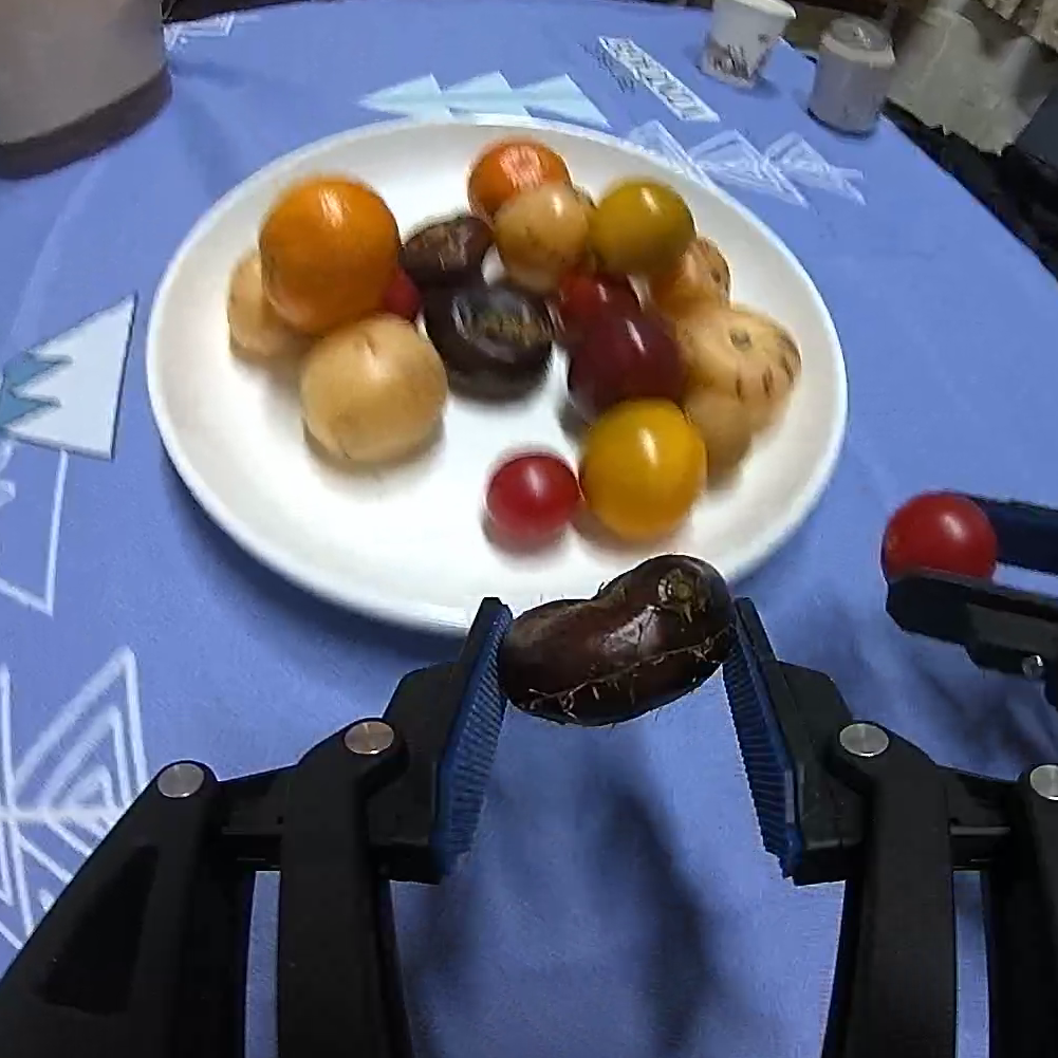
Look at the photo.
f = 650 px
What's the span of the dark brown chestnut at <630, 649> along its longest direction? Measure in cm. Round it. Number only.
4
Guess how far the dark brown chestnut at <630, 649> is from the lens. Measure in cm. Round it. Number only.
9
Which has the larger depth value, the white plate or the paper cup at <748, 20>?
paper cup
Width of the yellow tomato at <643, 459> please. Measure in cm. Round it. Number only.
4
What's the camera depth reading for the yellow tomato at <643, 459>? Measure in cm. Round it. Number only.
18
